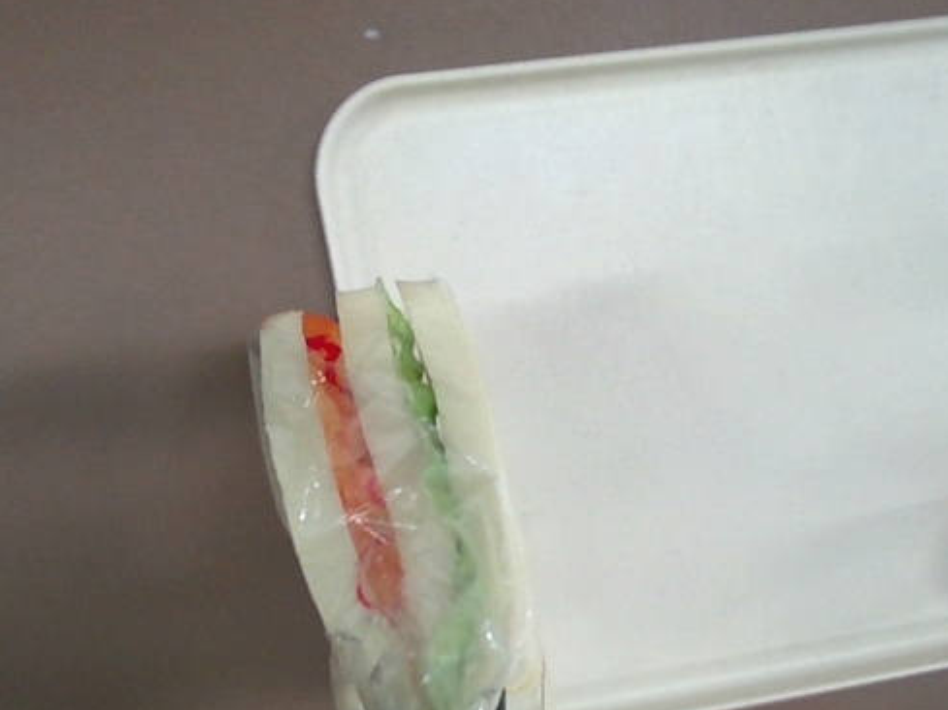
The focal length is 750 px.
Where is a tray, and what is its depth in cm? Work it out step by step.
Position in the image: (791, 317)
Edge pixels: (733, 43), (805, 695)
Span in the image = sqrt((805 - 733)^2 + (695 - 43)^2) = 656 px
Physical span: about 27.6 cm
Depth = focal length * physical span / span in the image = 750 * 27.6 / 656 = 31.6 cm
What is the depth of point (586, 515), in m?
0.311
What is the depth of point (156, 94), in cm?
25.3
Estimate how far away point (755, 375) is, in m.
0.306
